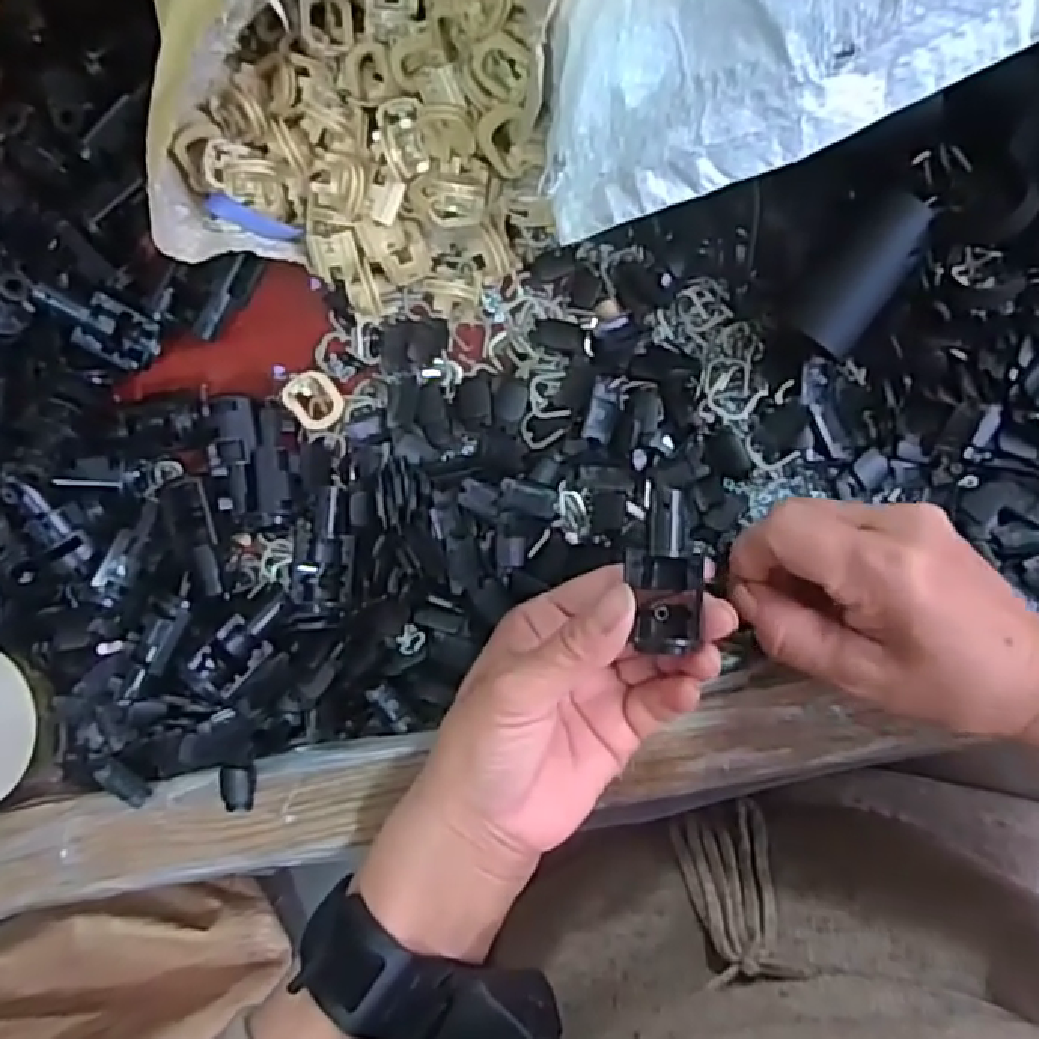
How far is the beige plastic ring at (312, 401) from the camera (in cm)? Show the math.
Endpoints: (292, 375), (335, 425)
True span ≈ 3.0 cm
Span in pixels = √((335 − 292)² + (425 − 375)²) = 66 px
Focal length ≈ 860 px
Depth = focal length × true span ÷ span in pixels = 860 × 3.0 ÷ 66 = 39.1 cm
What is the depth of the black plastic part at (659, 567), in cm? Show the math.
Endpoints: (666, 484), (661, 655)
True span ≈ 5.7 cm
Span in pixels = √((666 − 661)² + (655 − 484)²) = 171 px
Depth = focal length × true span ÷ span in pixels = 860 × 5.7 ÷ 171 = 28.7 cm
